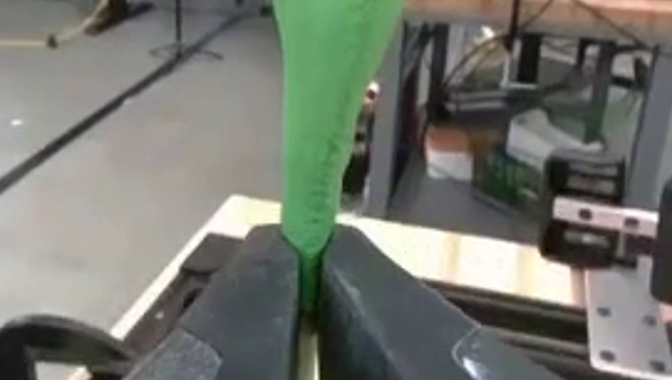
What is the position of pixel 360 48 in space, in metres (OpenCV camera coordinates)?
(0.003, -0.017, 0.094)

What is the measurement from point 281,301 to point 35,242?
96.77 inches

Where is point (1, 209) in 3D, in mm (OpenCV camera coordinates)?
(-1099, 68, 2531)

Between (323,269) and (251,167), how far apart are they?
283.5 centimetres

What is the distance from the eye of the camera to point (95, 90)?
358.5 cm

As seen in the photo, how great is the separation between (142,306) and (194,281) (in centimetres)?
4.9

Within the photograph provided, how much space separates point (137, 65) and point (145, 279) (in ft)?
6.598

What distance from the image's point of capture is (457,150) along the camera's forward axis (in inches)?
92.00

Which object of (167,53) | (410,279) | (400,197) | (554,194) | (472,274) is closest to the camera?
(410,279)

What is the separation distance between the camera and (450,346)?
74 millimetres

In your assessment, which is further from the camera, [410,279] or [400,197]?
[400,197]

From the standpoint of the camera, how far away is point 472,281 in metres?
0.666

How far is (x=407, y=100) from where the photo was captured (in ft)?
7.642

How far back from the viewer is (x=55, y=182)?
2723 millimetres

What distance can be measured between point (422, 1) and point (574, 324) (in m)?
1.291

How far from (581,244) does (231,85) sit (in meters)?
3.403

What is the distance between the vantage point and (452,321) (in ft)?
0.262

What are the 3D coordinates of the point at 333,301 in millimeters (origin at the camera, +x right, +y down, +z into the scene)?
(-1, 12, 91)

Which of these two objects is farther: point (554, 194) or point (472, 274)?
point (472, 274)

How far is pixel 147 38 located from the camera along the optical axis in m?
4.387

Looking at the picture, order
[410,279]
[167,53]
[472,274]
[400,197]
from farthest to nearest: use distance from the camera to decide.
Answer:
[167,53]
[400,197]
[472,274]
[410,279]

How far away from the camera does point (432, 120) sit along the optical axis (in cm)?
256.2
